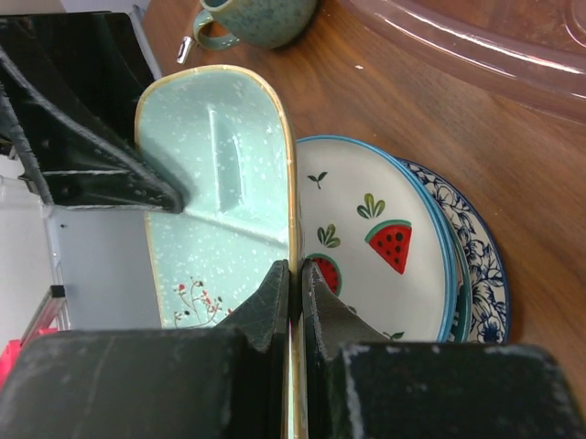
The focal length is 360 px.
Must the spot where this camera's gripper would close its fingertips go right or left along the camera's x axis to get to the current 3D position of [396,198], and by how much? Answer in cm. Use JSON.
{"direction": "right", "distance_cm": 6.4}

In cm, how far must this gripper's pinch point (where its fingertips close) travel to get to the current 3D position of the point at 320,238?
13.1

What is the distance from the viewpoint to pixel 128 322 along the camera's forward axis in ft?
1.835

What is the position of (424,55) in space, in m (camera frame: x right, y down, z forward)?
(0.097, -0.133, 0.280)

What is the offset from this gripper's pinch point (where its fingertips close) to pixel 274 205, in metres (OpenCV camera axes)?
(-0.010, -0.027, 0.011)

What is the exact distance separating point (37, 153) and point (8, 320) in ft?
2.716

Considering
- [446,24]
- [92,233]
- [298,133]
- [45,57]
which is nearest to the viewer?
[45,57]

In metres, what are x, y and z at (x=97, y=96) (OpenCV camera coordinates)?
(-0.128, -0.081, 0.224)

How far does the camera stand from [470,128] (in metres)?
0.253

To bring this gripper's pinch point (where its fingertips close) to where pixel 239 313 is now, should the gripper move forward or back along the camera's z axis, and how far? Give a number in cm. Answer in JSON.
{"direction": "back", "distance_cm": 6.0}

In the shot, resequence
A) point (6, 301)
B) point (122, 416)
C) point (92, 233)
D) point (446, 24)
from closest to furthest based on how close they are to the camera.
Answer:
point (122, 416)
point (446, 24)
point (92, 233)
point (6, 301)

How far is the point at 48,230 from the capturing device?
86.8cm

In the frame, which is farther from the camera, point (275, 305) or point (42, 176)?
point (42, 176)

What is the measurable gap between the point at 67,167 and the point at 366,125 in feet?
0.735

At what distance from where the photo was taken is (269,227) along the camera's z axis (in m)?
0.162

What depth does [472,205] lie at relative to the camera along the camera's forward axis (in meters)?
0.225

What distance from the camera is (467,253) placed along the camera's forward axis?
23.4cm

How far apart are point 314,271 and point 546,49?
0.221 meters

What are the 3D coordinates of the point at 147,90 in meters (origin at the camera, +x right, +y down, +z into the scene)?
(-0.078, -0.069, 0.183)

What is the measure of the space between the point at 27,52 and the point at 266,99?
136 mm

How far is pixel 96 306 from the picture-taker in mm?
647

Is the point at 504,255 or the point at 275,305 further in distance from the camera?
the point at 504,255

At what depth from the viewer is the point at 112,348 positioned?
0.033m

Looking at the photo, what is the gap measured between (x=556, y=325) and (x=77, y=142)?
294mm

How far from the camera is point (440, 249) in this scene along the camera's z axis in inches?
8.36

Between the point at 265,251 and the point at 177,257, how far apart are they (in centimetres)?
7.5

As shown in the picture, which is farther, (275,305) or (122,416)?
(275,305)
